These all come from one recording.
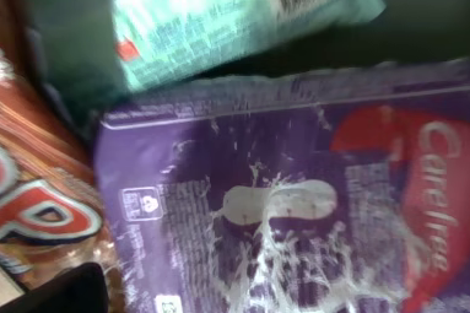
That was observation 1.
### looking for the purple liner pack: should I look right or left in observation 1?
right

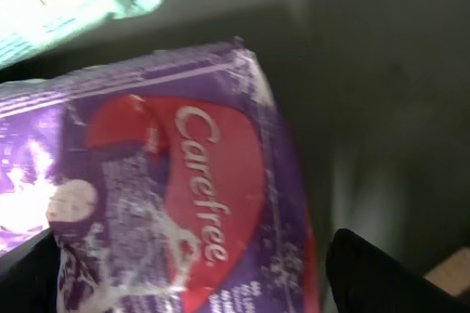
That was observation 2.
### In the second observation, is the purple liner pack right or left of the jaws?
left

